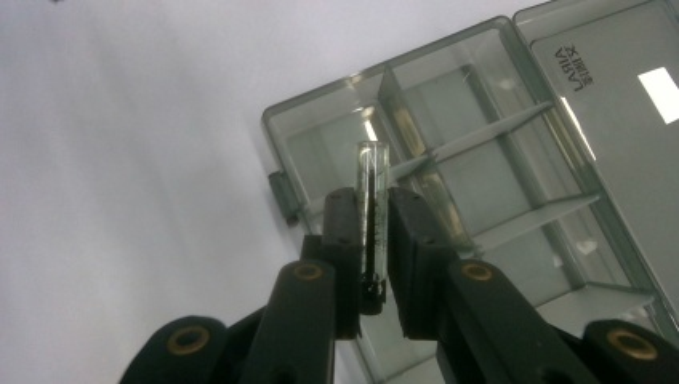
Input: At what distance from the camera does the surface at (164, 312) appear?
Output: 18.9 cm.
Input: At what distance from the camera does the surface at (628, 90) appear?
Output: 20.8 cm.
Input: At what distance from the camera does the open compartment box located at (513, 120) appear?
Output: 17.2 cm.
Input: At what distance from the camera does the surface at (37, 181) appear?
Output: 19.8 cm.
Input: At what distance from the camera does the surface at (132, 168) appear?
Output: 19.9 cm.
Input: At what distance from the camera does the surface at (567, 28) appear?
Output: 20.6 cm.
